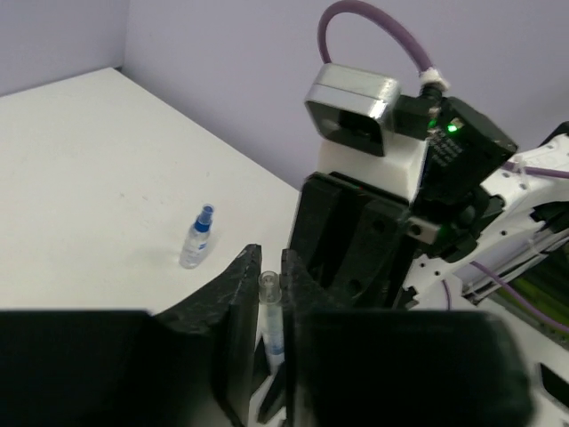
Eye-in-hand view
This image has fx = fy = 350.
> Which is nearest the camera out of the spot at pixel (265, 199) and the small blue-capped bottle located at (196, 237)?
The small blue-capped bottle located at (196, 237).
> Quick one: depth of the spot at pixel (266, 189)?
Approx. 757 mm.
> distance camera the spot at pixel (516, 107)
Approx. 588 mm.
> Which would the camera see as farther away: the spot at pixel (442, 286) or the spot at pixel (214, 232)?
The spot at pixel (442, 286).
